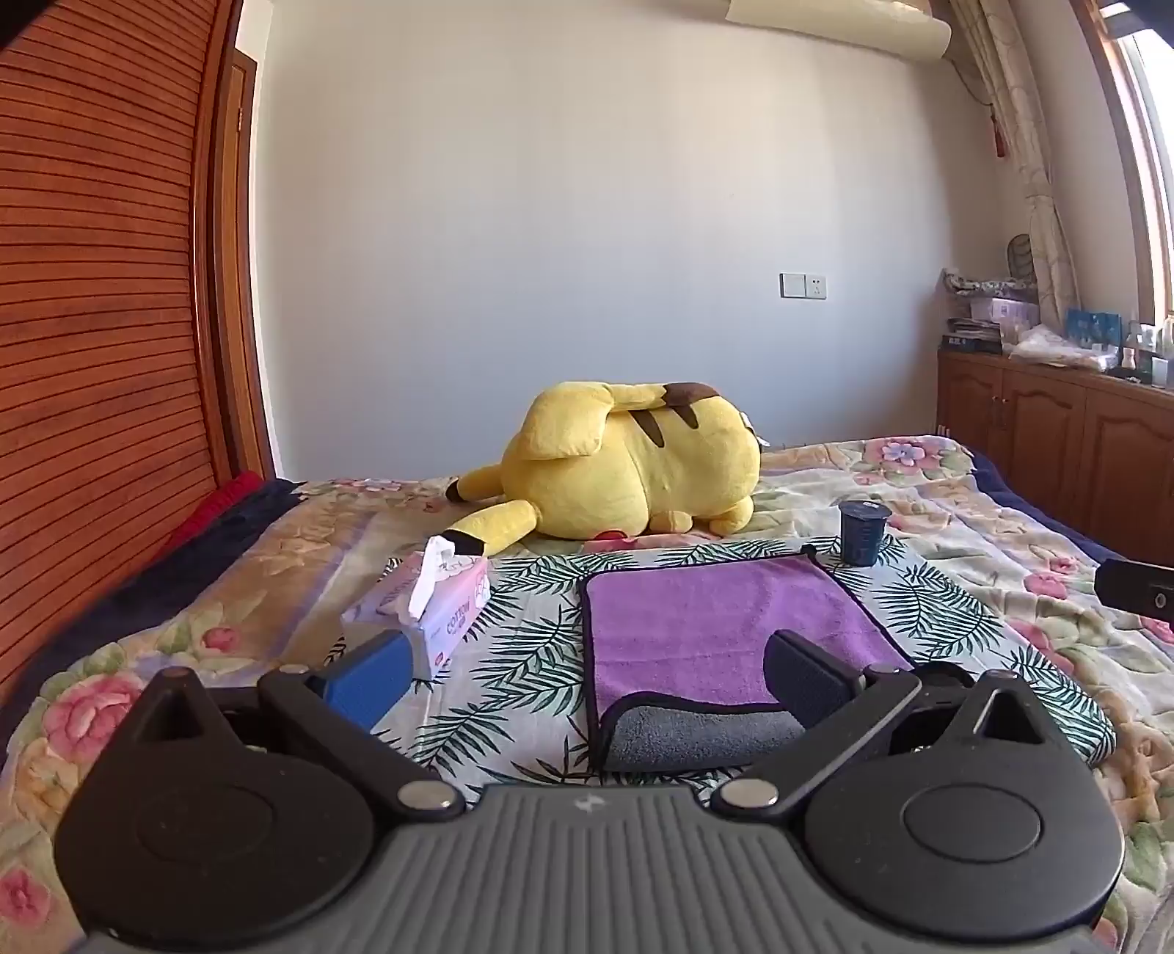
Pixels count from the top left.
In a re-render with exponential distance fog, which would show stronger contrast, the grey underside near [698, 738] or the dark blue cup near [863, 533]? The grey underside.
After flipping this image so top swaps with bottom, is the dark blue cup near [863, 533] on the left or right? Right.
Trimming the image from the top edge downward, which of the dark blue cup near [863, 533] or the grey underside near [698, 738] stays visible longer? The grey underside.
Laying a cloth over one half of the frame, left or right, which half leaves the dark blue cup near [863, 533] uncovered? Left.
